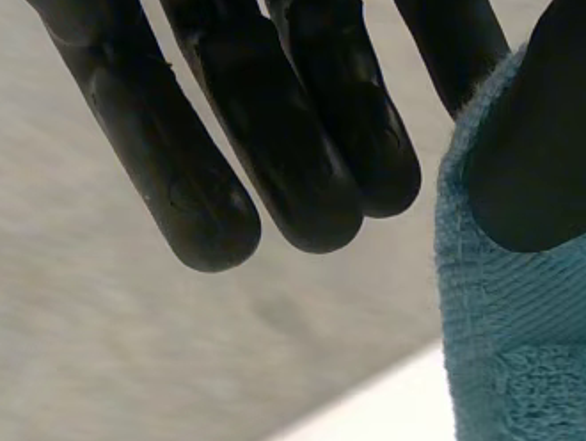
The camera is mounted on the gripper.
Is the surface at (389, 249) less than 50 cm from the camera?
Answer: Nope.
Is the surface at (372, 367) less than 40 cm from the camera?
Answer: Nope.
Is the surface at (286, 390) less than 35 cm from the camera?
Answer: Nope.
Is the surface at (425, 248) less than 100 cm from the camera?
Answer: Yep.
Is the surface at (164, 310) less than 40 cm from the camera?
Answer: Nope.
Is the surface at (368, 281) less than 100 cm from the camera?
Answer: Yep.
